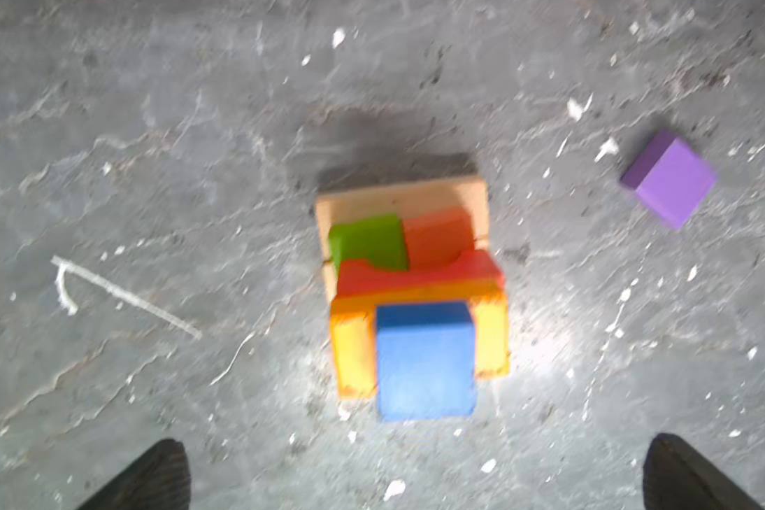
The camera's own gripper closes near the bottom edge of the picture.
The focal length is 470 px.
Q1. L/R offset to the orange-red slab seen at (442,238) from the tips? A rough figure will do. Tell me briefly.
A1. From here, 1 centimeter right.

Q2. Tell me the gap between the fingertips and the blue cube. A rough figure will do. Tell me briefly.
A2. Approximately 5 centimeters.

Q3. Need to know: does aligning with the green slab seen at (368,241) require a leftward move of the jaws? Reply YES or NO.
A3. YES.

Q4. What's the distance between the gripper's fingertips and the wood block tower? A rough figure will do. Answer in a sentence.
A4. That's about 8 centimeters.

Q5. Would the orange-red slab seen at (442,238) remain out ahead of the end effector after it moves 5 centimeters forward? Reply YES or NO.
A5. YES.

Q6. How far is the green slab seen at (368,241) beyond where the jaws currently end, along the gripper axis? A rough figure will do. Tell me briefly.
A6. Around 10 centimeters to go.

